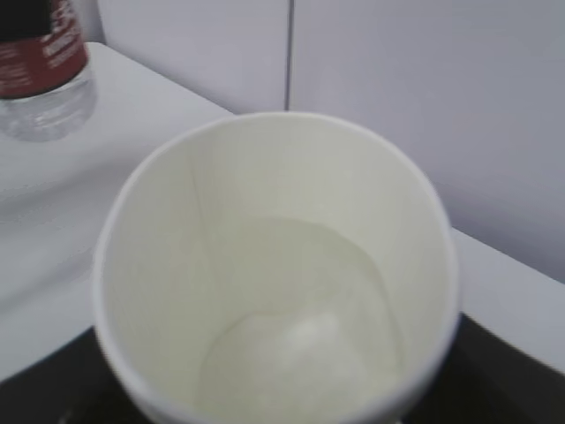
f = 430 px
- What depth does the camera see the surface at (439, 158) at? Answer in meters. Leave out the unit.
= 0.345
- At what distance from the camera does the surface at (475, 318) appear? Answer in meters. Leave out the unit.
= 0.264
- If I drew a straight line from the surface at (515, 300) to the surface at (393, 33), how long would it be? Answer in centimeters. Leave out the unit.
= 20.3
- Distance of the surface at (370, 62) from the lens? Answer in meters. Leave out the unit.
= 0.348
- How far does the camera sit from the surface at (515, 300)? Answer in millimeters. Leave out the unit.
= 274
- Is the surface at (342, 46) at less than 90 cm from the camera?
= yep
